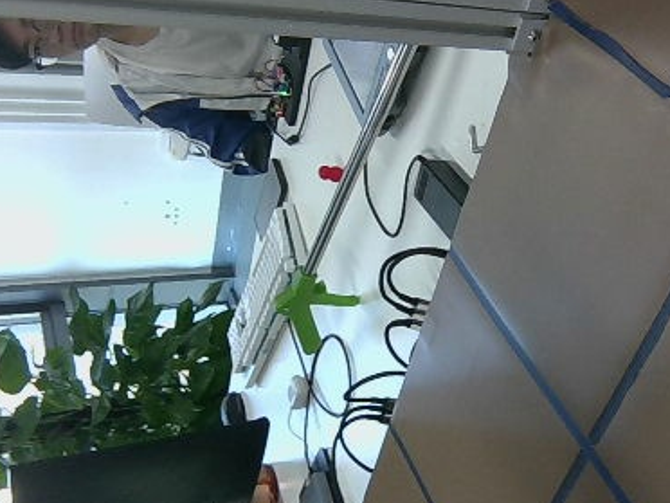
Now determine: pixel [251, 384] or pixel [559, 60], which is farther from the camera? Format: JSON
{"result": "pixel [251, 384]"}

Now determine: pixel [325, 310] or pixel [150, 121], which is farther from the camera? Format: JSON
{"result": "pixel [150, 121]"}

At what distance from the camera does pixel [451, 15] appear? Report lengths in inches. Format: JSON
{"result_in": 22.7}

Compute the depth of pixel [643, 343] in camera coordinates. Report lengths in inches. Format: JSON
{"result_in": 21.2}

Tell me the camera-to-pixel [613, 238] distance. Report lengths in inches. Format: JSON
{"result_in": 22.0}

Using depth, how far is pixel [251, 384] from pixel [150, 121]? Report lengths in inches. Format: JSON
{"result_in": 22.6}

